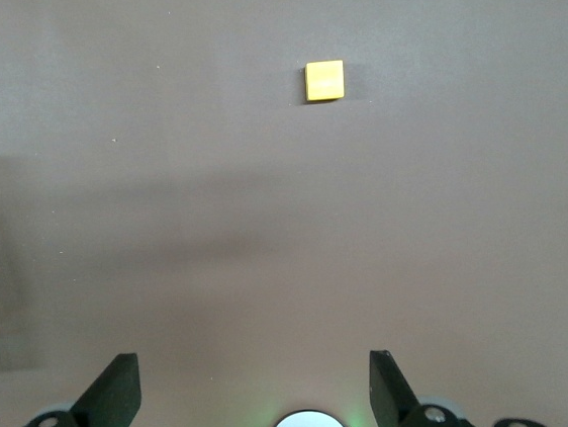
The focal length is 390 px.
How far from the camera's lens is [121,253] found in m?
0.66

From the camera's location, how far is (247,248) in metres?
0.65

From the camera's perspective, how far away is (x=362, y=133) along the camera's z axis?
0.60 metres

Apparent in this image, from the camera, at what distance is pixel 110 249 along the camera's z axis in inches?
25.82

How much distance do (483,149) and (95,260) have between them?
0.66 metres

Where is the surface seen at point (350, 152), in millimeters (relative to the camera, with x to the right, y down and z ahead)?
(102, -94, 605)

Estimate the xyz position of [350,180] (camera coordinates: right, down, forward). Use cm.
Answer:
(10.4, -5.1, 61.7)

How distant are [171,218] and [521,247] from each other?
574 mm

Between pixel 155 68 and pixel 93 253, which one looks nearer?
pixel 155 68

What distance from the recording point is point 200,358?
0.71 meters

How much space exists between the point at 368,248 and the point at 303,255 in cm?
10.7

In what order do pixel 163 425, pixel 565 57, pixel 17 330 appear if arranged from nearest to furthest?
pixel 565 57
pixel 17 330
pixel 163 425

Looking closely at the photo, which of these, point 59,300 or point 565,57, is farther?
point 59,300

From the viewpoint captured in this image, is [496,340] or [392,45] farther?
[496,340]

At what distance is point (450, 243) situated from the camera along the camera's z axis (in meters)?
0.64

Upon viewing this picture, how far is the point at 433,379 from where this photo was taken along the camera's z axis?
0.71m

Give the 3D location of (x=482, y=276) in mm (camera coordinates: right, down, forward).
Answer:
(332, 106, 653)

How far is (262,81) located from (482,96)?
328 mm

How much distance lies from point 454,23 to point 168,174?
0.48 metres

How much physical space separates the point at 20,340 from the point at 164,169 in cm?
43.1

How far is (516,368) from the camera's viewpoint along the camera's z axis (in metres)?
0.70

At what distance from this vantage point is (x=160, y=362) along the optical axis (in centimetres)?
71.2

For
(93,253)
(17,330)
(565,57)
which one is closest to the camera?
(565,57)
